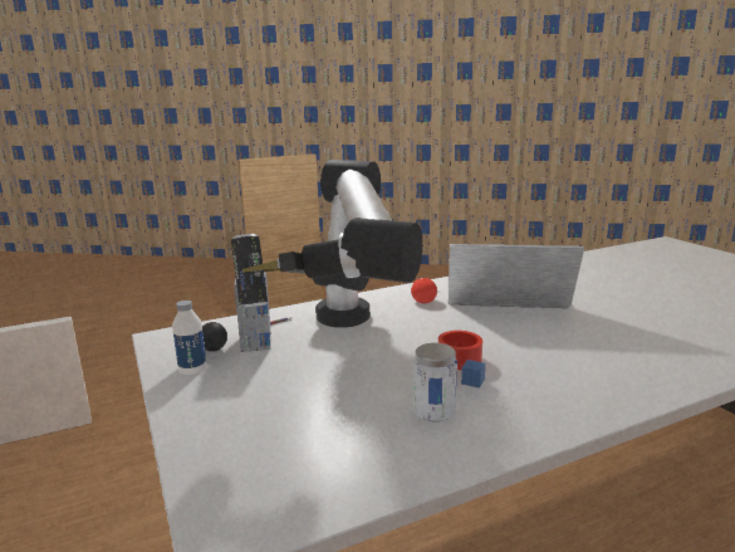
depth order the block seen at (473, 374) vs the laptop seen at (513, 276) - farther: The laptop
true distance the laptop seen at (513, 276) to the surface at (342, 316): 0.45 m
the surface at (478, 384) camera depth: 1.11 m
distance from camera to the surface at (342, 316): 1.39 m
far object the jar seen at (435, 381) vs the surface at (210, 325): The surface at (210, 325)
